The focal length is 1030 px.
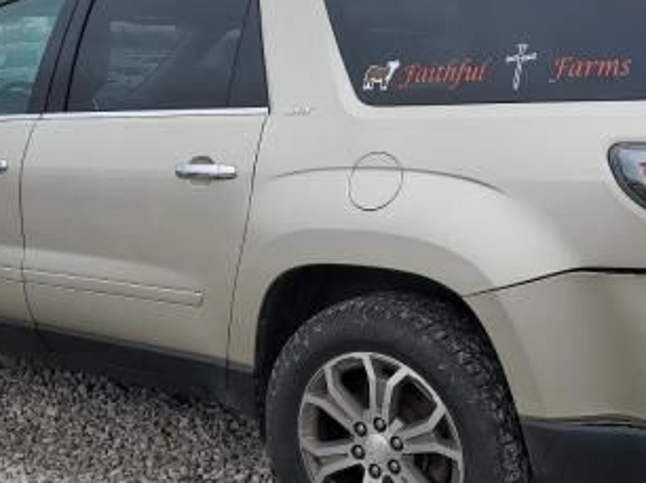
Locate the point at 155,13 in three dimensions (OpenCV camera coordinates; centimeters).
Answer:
(-56, -76, 341)

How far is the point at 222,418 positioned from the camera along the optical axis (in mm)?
4067

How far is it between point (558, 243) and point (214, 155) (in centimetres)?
109

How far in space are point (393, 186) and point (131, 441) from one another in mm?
1738

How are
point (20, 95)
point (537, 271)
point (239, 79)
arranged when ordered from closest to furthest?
point (537, 271), point (239, 79), point (20, 95)

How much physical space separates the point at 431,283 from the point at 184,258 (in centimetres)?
82

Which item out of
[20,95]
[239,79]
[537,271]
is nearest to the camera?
[537,271]

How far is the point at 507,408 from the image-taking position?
263cm

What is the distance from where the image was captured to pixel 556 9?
2.63 m

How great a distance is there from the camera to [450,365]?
103 inches

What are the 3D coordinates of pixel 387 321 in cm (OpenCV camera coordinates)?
(17, 21, 271)

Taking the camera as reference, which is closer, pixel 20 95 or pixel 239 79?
pixel 239 79

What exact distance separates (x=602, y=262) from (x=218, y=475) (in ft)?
5.73

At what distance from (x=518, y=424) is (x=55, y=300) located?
1682 mm

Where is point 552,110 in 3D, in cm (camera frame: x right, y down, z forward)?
(56, -32, 253)

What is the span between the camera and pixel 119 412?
163 inches

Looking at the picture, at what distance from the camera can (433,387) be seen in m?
2.66

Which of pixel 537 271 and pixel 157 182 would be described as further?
pixel 157 182

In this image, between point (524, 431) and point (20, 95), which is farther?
point (20, 95)

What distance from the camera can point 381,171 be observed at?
2.72m

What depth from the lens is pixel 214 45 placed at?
3202 millimetres

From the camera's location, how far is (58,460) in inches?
146

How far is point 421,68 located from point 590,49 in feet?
1.47
